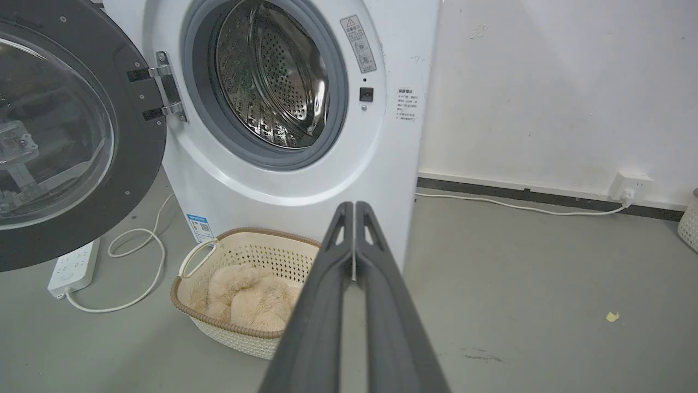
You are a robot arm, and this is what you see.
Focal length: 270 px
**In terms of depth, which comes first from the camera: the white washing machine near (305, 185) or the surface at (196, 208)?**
white washing machine near (305, 185)

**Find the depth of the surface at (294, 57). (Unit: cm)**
80.1

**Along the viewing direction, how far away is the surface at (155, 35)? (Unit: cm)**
49.8

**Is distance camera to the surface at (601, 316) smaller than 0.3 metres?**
No.

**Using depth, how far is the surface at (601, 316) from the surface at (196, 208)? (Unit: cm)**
103.2

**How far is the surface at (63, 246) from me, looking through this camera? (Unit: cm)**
46.0

